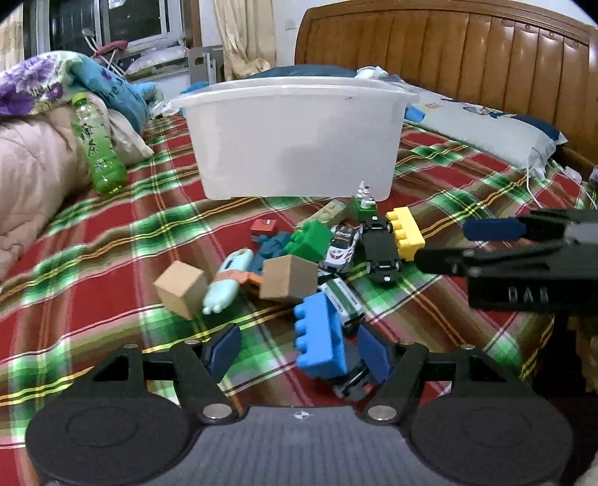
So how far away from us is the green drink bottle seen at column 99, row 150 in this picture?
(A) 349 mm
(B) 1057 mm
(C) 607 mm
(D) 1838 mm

(A)

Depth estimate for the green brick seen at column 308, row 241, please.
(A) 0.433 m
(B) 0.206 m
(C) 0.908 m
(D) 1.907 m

(B)

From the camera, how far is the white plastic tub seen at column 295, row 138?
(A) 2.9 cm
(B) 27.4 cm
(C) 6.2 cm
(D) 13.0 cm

(B)

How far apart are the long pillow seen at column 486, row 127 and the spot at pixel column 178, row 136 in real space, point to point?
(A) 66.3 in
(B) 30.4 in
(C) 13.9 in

(B)

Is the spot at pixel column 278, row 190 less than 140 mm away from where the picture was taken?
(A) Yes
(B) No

(B)

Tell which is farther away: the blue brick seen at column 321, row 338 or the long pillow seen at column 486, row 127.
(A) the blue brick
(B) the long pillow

(B)

